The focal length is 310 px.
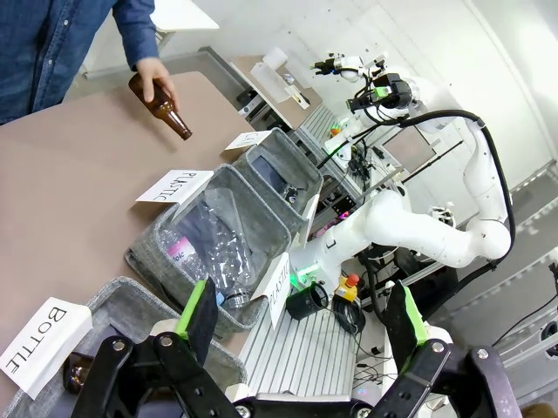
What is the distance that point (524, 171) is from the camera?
2775mm

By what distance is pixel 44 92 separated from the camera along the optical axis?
0.458 meters

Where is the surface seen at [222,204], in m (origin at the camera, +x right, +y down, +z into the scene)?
(-0.128, -0.043, 0.631)

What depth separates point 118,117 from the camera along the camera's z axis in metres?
0.639

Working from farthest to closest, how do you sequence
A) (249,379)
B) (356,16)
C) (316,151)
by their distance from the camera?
1. (356,16)
2. (316,151)
3. (249,379)

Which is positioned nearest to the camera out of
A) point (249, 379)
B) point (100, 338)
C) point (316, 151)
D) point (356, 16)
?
point (100, 338)

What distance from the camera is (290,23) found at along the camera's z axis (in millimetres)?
2575

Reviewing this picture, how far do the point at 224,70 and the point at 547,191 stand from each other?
376.4cm

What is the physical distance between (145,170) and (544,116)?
11.851ft

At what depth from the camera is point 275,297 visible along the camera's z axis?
0.595m

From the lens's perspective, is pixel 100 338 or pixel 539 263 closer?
pixel 100 338

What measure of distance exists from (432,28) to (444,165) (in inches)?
55.70

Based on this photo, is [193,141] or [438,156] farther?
[438,156]

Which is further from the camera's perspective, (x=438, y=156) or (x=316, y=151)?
(x=438, y=156)

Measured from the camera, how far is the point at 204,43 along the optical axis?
279.8cm

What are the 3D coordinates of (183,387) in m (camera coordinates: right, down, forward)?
(-0.029, 0.046, 0.078)

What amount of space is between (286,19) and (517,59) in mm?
2312

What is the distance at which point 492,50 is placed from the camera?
223.3 centimetres

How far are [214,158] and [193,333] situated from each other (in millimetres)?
760

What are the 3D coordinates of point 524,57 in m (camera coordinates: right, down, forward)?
(2.333, -1.646, 2.108)

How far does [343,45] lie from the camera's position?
2.608m

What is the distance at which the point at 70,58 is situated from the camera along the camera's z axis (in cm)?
45.2

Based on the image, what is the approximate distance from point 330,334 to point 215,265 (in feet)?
1.994
